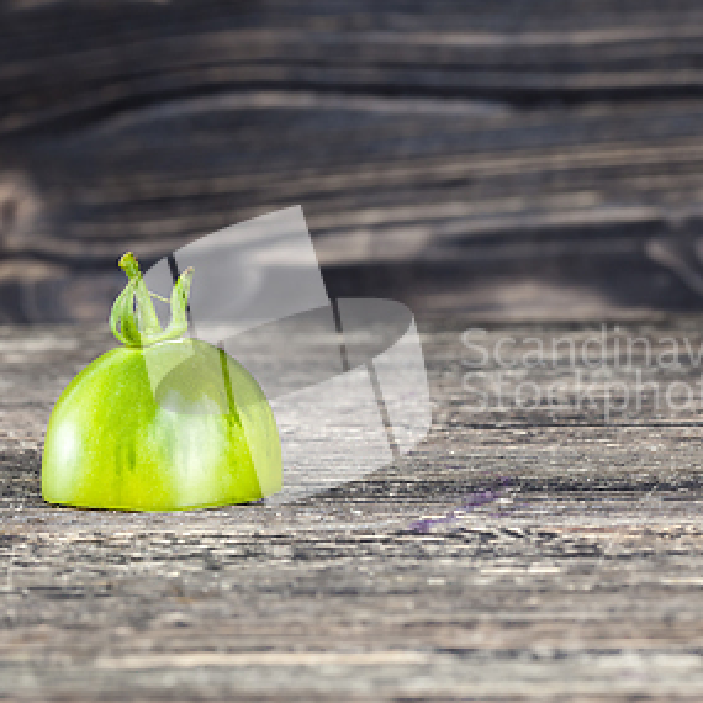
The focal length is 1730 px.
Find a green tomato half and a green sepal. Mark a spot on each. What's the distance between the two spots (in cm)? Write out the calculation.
Green tomato half: at (161, 427), depth: about 40.4 cm
Green sepal: at (141, 309), depth: about 42.5 cm
Offset in the image plane: about 2.9 cm
Depth offset = 42.5 - 40.4 = 2.1 cm
Distance = sqrt(offset in the image plane^2 + depth offset^2) = sqrt(2.9^2 + 2.1^2) = 3.6 cm
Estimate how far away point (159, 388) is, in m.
0.409
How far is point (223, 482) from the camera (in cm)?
41.1
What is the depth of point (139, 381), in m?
0.411
